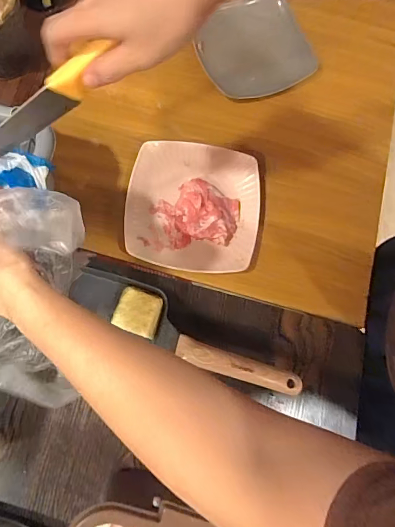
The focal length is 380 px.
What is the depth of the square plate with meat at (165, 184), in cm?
61.8
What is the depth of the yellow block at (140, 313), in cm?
57.4
